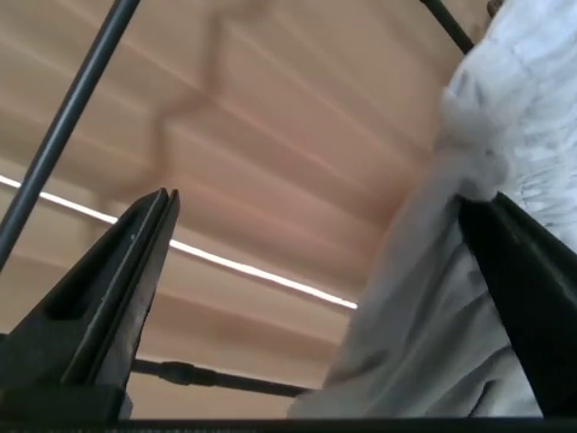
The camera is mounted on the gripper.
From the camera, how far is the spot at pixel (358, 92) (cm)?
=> Approximately 92.0 cm.
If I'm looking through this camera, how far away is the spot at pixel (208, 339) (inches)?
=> It's roughly 35.6 in from the lens.
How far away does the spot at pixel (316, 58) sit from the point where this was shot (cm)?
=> Somewhere near 82.9 cm.
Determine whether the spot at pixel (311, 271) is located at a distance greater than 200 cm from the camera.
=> no
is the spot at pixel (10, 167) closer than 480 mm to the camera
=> no
